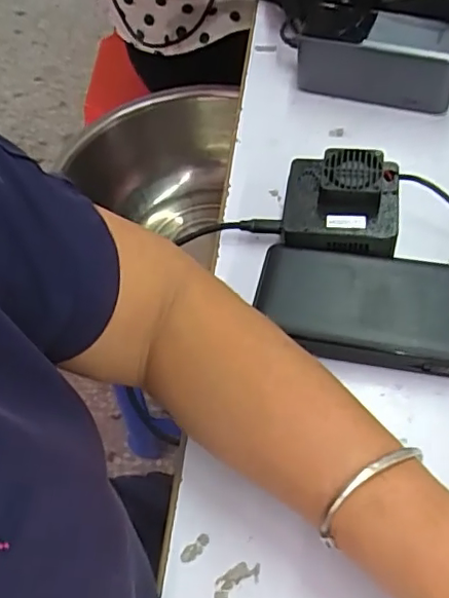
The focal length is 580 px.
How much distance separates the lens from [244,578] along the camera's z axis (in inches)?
11.49

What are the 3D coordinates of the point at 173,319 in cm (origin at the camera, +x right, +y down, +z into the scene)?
(-2.4, 1.0, 27.9)

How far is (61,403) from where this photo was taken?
235 mm

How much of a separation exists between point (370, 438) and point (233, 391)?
0.067m

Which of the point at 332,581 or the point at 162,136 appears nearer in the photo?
the point at 332,581

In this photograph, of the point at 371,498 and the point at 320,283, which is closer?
the point at 371,498

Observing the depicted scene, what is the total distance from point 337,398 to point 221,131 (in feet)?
2.288

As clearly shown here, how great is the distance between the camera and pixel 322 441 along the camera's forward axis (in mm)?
254

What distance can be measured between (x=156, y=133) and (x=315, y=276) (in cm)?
55.3

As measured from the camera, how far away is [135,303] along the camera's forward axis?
269 millimetres

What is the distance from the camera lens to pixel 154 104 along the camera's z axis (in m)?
0.875

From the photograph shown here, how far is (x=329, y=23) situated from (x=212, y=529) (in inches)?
17.88

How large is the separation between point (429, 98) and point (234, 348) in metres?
0.330

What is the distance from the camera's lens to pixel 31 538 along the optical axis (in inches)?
7.61

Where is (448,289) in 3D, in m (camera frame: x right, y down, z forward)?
(0.140, -0.006, 0.357)

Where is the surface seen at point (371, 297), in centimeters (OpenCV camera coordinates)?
(9.1, -0.1, 35.5)

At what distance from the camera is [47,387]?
0.232 metres

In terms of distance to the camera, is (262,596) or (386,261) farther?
(386,261)

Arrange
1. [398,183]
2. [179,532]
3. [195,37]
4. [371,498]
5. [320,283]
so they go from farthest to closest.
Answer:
[195,37]
[398,183]
[320,283]
[179,532]
[371,498]

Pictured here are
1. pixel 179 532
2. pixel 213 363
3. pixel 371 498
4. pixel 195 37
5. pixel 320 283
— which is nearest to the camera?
pixel 371 498

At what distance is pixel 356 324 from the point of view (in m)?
0.347

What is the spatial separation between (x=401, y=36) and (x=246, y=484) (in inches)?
15.14

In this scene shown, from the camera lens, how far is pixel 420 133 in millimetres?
496
